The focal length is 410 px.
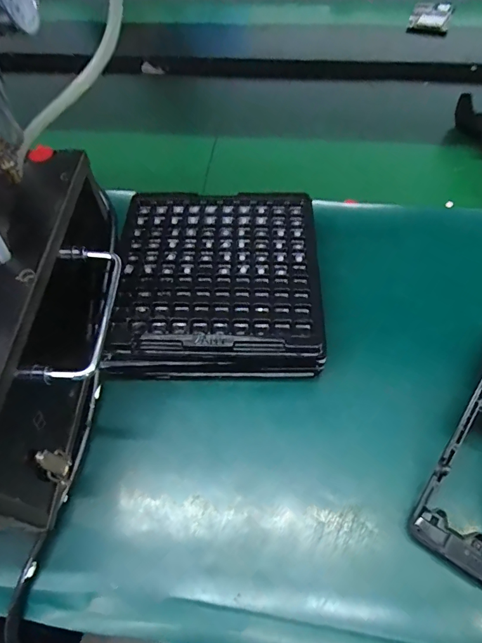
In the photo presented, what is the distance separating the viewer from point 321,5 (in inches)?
33.79

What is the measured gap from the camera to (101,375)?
30.8 cm

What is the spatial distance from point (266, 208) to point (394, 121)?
39.4 centimetres

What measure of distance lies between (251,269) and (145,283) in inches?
3.28

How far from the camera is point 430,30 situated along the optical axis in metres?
0.698

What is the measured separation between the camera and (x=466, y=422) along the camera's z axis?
0.863ft

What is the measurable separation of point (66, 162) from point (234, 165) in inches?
11.08

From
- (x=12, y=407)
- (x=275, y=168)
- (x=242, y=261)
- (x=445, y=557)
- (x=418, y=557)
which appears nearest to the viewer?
(x=12, y=407)

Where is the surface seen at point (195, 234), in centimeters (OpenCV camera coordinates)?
(-3.9, -7.4, 34.7)

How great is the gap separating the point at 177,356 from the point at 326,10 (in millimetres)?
911

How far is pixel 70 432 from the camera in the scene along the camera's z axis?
276mm

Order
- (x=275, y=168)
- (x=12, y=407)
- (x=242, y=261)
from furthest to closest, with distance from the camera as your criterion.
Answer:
(x=275, y=168) > (x=242, y=261) > (x=12, y=407)

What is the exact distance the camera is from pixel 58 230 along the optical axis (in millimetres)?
258

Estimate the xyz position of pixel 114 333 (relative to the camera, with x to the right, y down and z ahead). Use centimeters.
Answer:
(-9.2, 0.9, 30.0)

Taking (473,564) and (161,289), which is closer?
(473,564)

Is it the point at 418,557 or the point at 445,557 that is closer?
the point at 445,557

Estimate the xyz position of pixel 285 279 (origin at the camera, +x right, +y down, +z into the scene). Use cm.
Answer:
(3.5, -3.3, 31.9)

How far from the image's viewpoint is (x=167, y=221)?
0.358m

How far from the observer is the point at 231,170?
1.728ft

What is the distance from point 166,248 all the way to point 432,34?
2.239ft

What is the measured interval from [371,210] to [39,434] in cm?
33.4

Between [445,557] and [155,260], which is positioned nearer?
[445,557]

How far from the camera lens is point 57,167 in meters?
0.281
